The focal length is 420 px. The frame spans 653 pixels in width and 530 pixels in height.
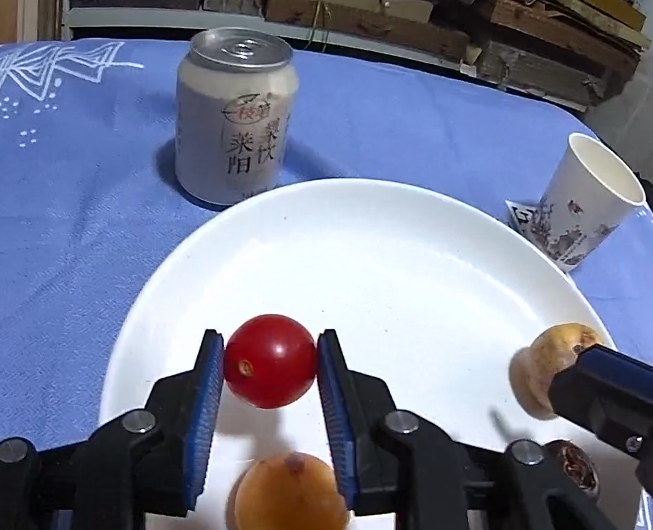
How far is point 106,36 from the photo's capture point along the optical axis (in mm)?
954

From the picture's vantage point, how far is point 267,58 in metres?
0.189

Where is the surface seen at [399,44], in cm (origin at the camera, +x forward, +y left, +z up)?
(110.5, -23.3, 63.9)

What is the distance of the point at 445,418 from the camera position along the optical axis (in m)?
0.182

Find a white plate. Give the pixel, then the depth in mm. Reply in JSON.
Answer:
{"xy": [398, 262], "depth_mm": 227}

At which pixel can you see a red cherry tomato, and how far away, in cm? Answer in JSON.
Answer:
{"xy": [271, 361], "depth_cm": 11.7}

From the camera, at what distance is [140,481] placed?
6.5 cm

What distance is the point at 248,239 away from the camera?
18.8cm

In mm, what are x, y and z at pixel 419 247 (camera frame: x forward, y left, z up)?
(232, -52, 10)

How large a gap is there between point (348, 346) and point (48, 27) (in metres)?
1.094

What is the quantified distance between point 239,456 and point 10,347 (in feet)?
0.375

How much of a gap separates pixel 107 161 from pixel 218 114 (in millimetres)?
98

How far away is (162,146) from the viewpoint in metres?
0.253

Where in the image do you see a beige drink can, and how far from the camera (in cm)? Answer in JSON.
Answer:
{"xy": [234, 115], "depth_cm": 19.0}

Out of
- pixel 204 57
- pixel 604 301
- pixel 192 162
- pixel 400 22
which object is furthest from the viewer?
pixel 400 22

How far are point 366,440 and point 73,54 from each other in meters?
0.376

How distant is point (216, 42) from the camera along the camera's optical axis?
19.1cm

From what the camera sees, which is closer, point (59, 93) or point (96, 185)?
point (96, 185)

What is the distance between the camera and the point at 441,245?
0.770 ft

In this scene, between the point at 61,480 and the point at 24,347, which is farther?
the point at 24,347
